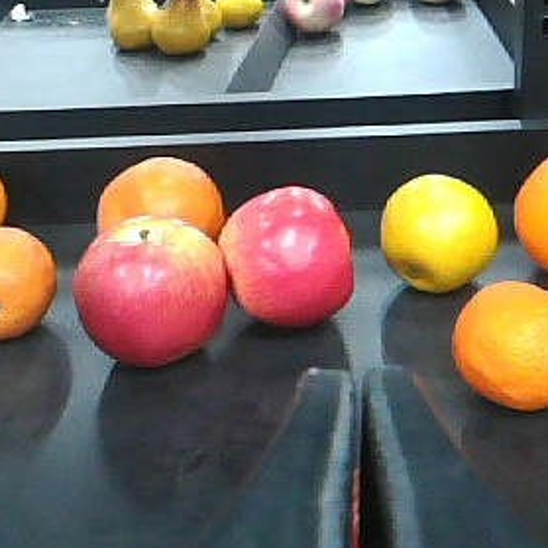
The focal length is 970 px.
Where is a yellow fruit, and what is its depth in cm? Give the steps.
Position in the image: (440, 228)
Endpoints: (396, 190), (478, 272)
Size in the image = sqrt((478 - 396)^2 + (272 - 190)^2) = 116 px
Physical size ≈ 8.2 cm
Depth = focal length * physical size / size in the image = 970 * 8.2 / 116 = 68.6 cm
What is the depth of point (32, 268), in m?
0.650
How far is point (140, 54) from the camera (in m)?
1.289
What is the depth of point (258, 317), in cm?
64.1
